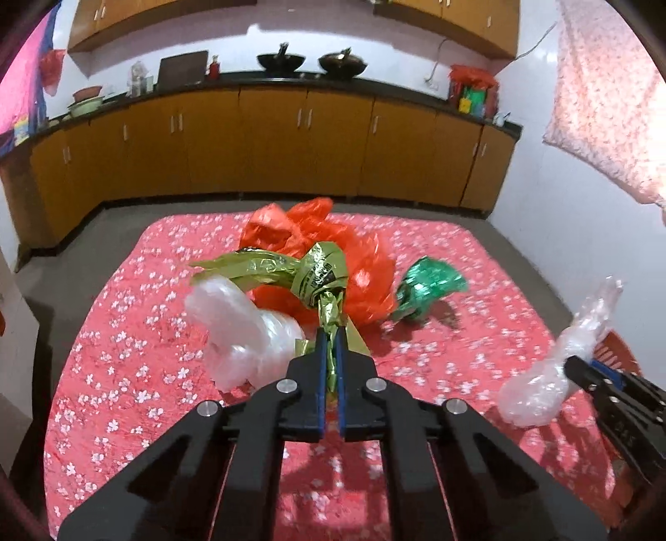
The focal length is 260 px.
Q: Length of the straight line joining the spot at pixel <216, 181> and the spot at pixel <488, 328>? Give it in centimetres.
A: About 157.6 centimetres, straight-line.
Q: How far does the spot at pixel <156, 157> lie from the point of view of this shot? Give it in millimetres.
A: Somewhere near 1200 millimetres.
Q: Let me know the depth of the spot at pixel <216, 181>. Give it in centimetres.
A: Roughly 139.5 centimetres from the viewpoint.
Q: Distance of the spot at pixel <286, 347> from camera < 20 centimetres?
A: Yes
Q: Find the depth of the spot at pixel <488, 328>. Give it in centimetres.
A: The spot at pixel <488, 328> sits about 24.2 centimetres away.
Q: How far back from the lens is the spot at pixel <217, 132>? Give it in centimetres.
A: The spot at pixel <217, 132> sits about 120.3 centimetres away.
